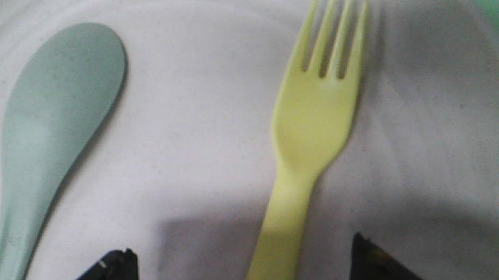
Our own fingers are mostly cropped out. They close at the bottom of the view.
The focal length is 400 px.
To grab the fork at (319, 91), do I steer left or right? right
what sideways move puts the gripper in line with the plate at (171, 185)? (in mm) 26 mm to the left
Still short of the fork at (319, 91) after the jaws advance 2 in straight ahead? no
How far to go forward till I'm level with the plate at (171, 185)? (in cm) 4 cm
